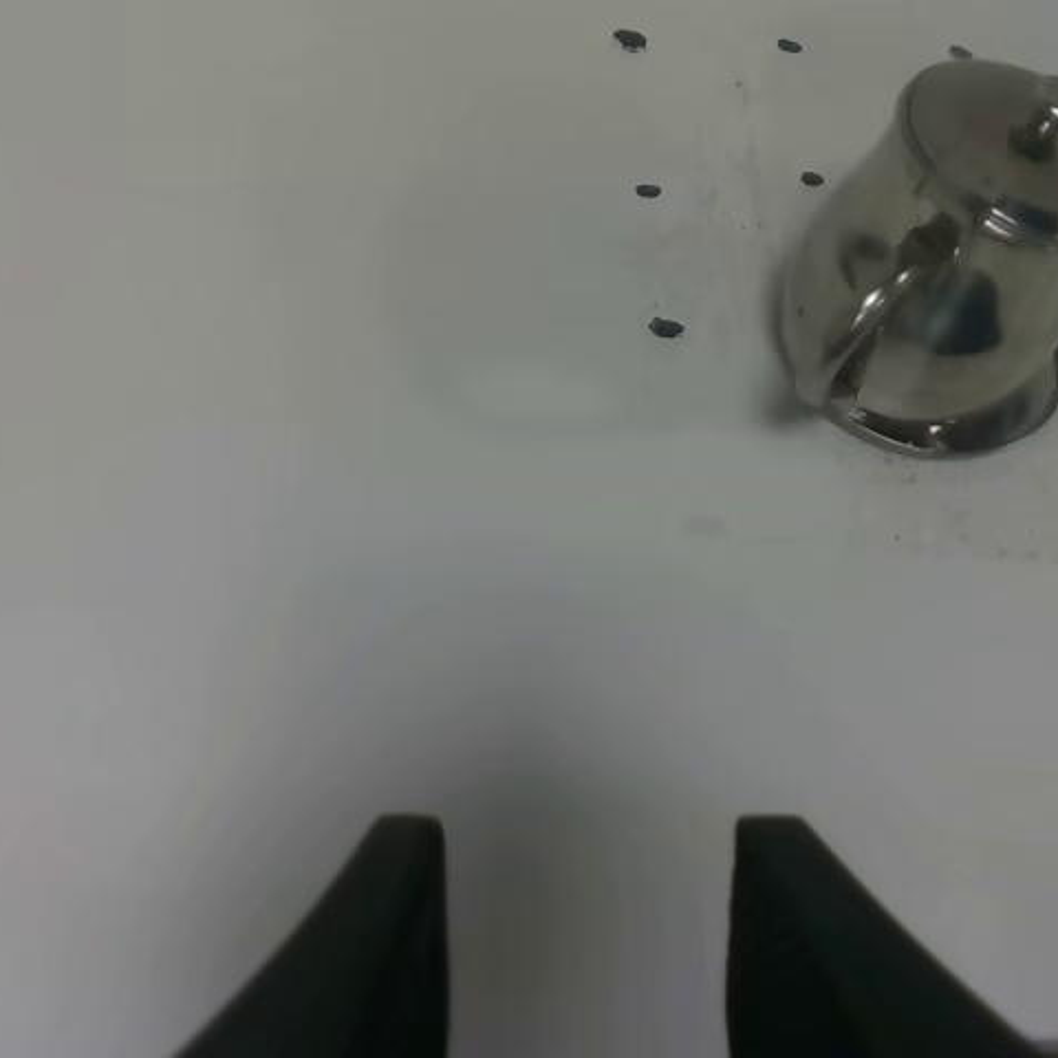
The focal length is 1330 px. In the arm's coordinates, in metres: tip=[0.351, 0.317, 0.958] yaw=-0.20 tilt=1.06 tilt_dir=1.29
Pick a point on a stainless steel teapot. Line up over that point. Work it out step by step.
Stainless steel teapot: at (957, 241)
Spot straight below the gripper: below the picture
Error right in the picture ≈ 0.122 m
Error up in the picture ≈ 0.232 m
Picture right, in the arm's axes = (cos(yaw), sin(yaw)) = (cos(-0.20), sin(-0.20)) = (0.980, -0.199)
Picture up, in the arm's axes = (-sin(yaw), cos(yaw)) = (0.199, 0.980)
Move = error right * picture right + error up * picture up = 0.122 * (0.980, -0.199) + 0.232 * (0.199, 0.980) = (0.166, 0.203) m
New position = tip + move = (0.351, 0.317) + (0.166, 0.203) = (0.517, 0.520) m
Distance to move = sqrt(0.166^2 + 0.203^2) = 0.262 m
Lined up before the move (within 0.02 m)? 0.262 >= 0.02, so no
